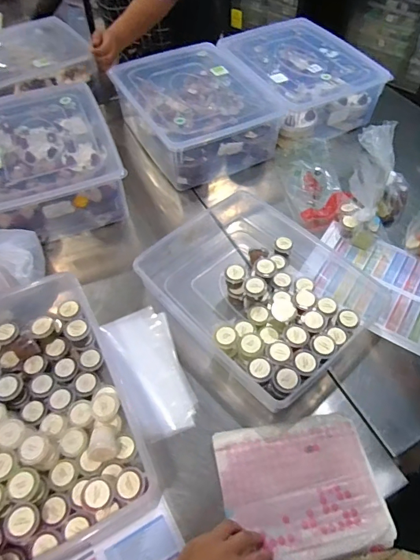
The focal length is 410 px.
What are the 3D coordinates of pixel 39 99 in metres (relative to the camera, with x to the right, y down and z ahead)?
(-0.383, -0.405, 0.920)

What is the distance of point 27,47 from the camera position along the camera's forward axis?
109.6 centimetres

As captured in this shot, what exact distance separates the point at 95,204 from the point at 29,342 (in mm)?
303

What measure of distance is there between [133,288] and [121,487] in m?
0.371

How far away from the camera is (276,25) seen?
1.096 metres

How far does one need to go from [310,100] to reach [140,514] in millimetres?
910

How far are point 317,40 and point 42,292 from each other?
90.4cm

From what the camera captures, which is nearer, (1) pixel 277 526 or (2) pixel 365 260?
(1) pixel 277 526

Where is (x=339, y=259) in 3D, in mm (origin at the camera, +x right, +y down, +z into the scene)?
(248, -39, 783)

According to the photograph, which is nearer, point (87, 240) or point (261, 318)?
point (261, 318)

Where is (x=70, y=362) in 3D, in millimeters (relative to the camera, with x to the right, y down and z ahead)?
(-214, 127, 632)

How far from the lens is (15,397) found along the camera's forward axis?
1.934 ft

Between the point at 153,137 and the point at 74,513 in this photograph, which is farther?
the point at 153,137

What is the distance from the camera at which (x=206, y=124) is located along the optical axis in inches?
35.73

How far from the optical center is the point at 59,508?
517 mm

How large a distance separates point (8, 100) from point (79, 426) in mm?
733

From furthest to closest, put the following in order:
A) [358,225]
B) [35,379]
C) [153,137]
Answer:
[153,137]
[358,225]
[35,379]

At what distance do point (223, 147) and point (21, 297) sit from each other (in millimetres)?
490

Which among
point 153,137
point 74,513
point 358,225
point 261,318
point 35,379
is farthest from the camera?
point 153,137

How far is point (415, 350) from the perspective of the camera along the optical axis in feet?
2.214

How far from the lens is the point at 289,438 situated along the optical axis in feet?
1.933

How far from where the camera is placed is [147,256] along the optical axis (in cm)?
72.8

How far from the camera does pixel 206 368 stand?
66.0 cm
